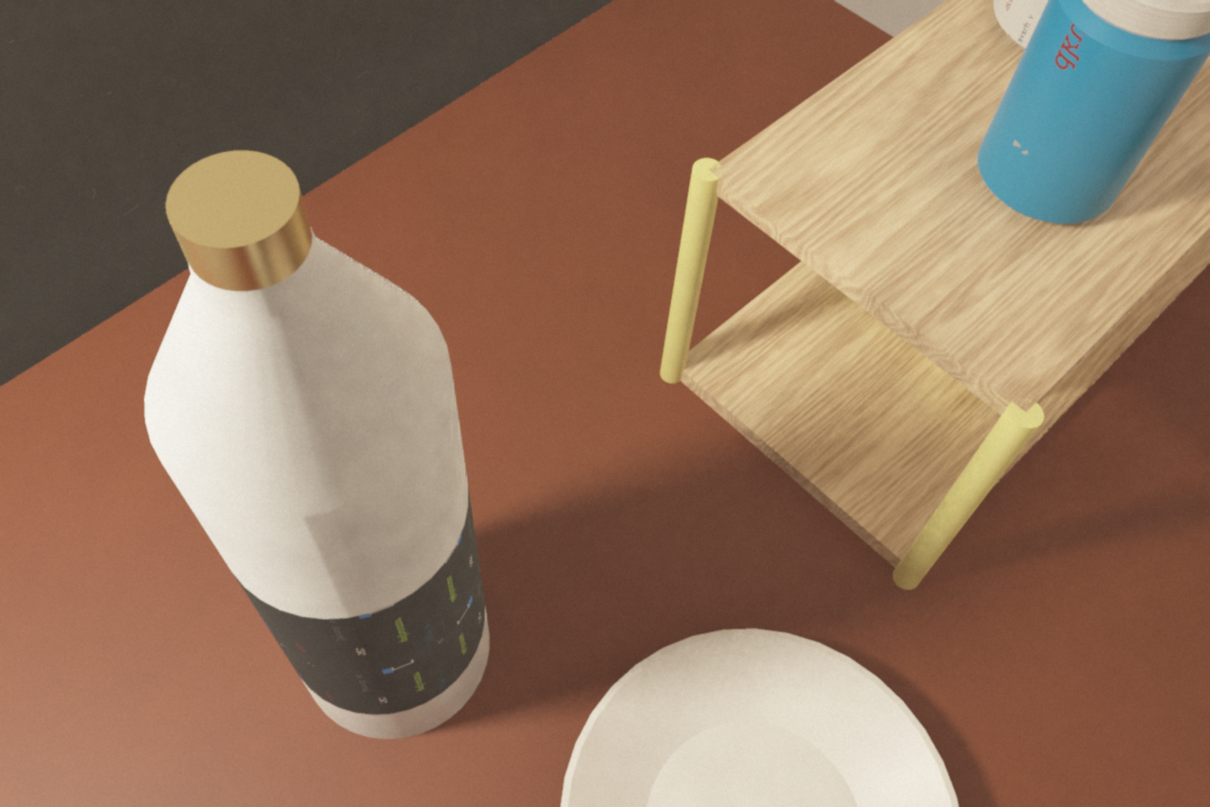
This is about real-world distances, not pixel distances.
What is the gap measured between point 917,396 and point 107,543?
429 mm

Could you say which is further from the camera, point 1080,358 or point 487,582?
point 487,582

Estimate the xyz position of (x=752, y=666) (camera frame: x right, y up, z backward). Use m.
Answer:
(0.069, -0.122, -0.497)

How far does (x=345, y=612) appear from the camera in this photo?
353 millimetres

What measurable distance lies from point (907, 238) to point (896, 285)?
0.087ft

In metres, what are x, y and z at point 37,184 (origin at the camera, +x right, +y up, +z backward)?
(-0.317, 0.122, -0.597)

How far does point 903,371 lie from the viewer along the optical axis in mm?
595

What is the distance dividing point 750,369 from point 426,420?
1.041 ft

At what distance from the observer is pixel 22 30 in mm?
535

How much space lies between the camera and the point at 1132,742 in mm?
503

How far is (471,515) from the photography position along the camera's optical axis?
39.7 centimetres

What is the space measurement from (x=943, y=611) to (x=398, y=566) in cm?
30.7

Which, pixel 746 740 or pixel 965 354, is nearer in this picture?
pixel 965 354

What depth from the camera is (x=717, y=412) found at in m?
0.587

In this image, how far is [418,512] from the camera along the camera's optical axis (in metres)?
0.325

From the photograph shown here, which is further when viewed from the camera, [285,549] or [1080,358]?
[1080,358]

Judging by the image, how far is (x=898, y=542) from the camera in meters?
0.540
